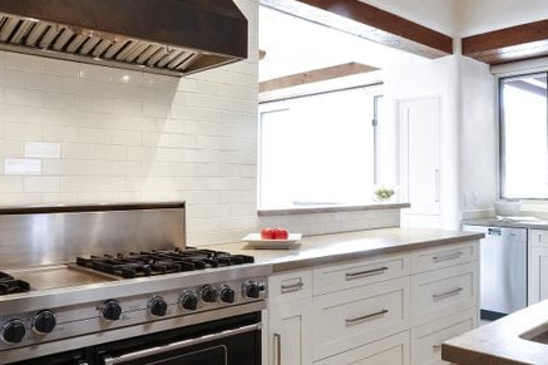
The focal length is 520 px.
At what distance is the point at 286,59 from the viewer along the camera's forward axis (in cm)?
614

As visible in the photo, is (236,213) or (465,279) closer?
(236,213)

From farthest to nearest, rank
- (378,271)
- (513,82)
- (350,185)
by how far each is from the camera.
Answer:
(350,185) → (513,82) → (378,271)

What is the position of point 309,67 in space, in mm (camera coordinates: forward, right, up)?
(6569, 412, 1402)

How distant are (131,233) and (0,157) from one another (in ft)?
2.20

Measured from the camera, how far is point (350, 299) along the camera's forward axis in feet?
8.74

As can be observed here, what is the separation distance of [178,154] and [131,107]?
0.36m

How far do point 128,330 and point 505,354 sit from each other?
1.18 m

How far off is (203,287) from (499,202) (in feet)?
14.1

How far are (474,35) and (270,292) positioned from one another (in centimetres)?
398

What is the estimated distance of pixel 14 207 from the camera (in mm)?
2031

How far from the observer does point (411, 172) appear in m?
5.58

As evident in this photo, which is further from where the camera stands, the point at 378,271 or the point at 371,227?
the point at 371,227

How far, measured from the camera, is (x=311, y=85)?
6.90 meters

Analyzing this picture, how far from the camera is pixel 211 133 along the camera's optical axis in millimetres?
2853

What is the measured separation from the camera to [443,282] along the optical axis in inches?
131

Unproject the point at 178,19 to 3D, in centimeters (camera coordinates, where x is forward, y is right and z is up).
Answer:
(204, -37, 63)

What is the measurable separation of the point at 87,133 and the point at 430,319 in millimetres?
2248

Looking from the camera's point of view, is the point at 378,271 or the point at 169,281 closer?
the point at 169,281

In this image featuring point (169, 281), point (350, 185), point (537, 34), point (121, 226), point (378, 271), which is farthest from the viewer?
point (350, 185)

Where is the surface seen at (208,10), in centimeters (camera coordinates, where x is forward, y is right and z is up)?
(215, -27, 70)

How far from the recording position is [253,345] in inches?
86.5

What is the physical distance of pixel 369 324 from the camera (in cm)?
279
